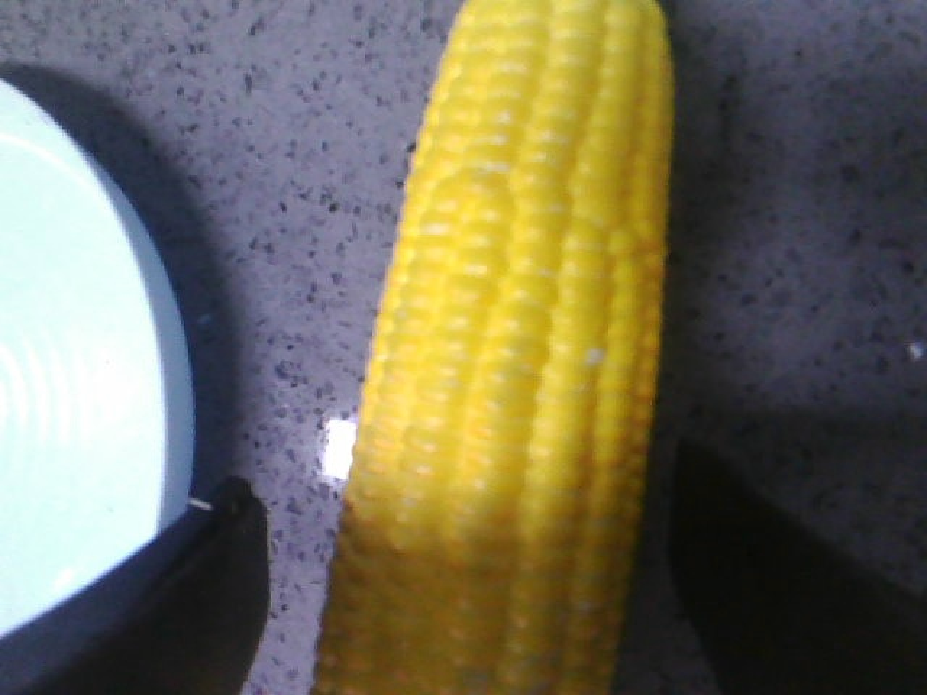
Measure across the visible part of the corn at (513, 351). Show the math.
Actual span: about 4.4 cm
Endpoints: (375, 328), (655, 376)
Apparent span = sqrt((655 - 375)^2 + (376 - 328)^2) = 284 px
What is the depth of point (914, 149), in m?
0.126
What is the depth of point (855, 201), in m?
0.129
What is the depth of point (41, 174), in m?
0.173
